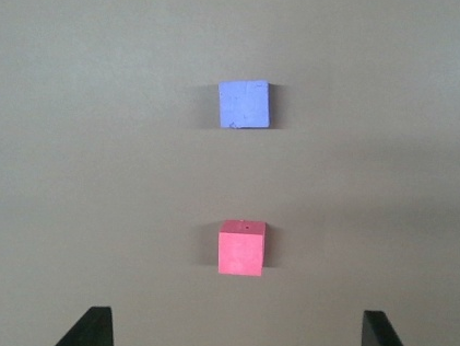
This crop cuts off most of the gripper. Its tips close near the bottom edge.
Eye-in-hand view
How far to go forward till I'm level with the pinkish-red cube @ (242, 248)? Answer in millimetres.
Around 405 millimetres
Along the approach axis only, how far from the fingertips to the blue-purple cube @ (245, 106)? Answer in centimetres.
Around 38.9 centimetres
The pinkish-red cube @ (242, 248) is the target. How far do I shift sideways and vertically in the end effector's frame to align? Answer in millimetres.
Left 21 millimetres / down 73 millimetres
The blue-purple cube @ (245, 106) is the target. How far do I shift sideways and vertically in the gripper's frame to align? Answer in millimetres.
Left 15 millimetres / up 115 millimetres
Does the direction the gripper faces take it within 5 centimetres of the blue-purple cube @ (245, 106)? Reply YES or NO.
NO
